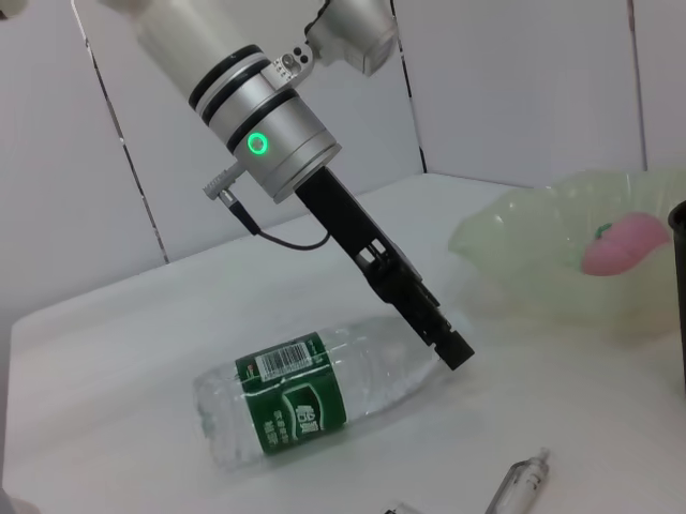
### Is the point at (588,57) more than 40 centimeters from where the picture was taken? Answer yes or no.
Yes.

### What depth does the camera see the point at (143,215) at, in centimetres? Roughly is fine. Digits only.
84

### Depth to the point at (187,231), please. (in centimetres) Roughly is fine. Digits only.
87

